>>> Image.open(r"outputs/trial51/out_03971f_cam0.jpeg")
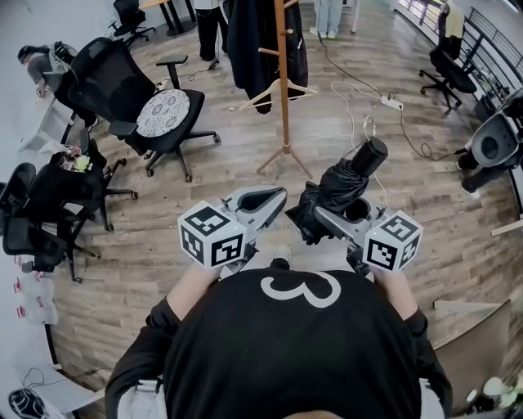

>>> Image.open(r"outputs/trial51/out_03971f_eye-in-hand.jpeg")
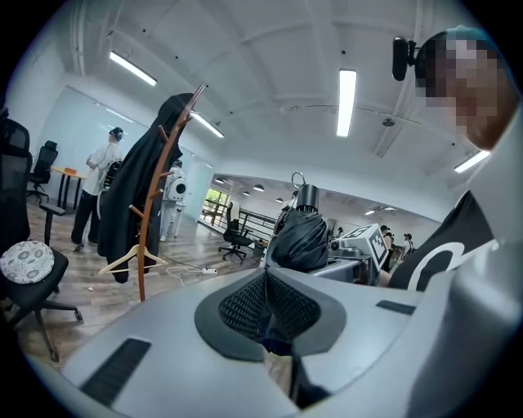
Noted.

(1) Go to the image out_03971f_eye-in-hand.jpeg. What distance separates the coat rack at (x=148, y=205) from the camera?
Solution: 0.49 m from the camera.
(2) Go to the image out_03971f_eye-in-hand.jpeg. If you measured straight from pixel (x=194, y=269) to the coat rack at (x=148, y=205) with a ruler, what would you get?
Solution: They're about 1.57 m apart.
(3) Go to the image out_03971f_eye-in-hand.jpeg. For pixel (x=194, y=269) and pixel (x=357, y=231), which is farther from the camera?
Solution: The more distant is pixel (x=194, y=269).
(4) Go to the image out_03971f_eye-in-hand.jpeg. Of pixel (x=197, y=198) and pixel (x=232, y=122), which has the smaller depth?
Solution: pixel (x=232, y=122)
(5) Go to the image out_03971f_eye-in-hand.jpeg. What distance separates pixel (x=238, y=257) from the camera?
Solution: Depth: 2.67 m.
